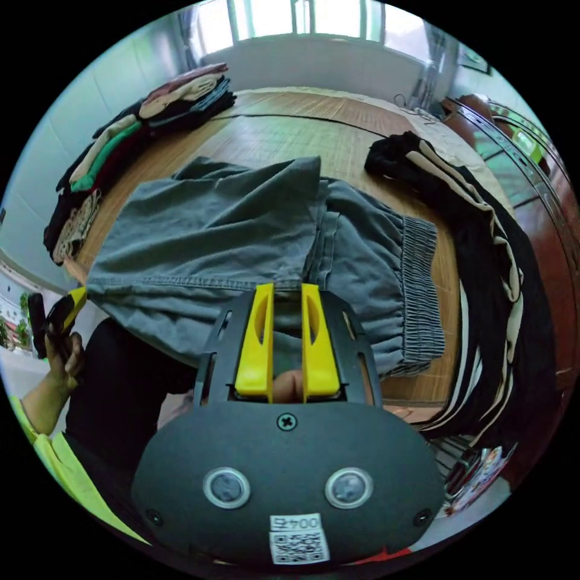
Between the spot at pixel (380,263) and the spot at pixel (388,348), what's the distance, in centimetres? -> 10.2 cm
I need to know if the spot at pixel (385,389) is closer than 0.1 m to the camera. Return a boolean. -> False
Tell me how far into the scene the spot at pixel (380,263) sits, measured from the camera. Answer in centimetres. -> 19.0 cm
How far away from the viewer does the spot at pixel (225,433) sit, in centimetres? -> 4.1 cm
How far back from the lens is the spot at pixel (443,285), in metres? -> 0.234 m
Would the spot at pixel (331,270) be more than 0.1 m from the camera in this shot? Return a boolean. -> True
